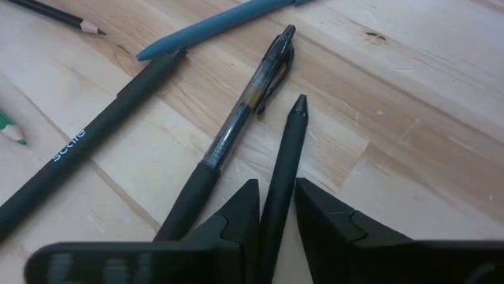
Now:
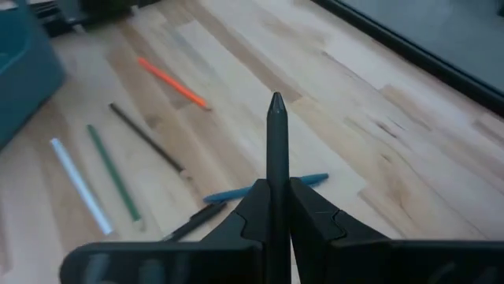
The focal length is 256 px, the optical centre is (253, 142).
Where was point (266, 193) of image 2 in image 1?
on the gripper
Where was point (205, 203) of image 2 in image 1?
[142, 64]
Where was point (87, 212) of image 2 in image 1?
out of view
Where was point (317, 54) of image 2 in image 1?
out of view
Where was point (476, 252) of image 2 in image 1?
on the gripper
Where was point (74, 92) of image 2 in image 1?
out of view
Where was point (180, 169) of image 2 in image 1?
[79, 23]
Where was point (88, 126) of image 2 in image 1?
out of view
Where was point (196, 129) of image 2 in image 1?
out of view
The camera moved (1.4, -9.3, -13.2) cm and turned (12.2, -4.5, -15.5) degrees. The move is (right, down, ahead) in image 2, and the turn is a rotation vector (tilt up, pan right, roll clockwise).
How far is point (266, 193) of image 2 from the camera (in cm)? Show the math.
In image 1: it moves with the camera, so can't triangulate
Depth ≈ 8.8 cm
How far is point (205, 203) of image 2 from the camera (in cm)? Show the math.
In image 1: (142, 64)
Lens distortion: small
Corrected for the turn = (142, 64) rotated by (-12.2, 4.5, 15.5) degrees = (186, 100)
Disparity in y = 100 - 203 = -103 px
Pixels from centre = 100 - 142 = -42 px
Depth = (focal length × move down - pixels from centre × move ahead) / disparity = (256 × (-9.3) - (-42) × (-13.2)) / (-103) = (-2380.8 - 554.4) / (-103) = -2935.2 / (-103) = 28.5 cm
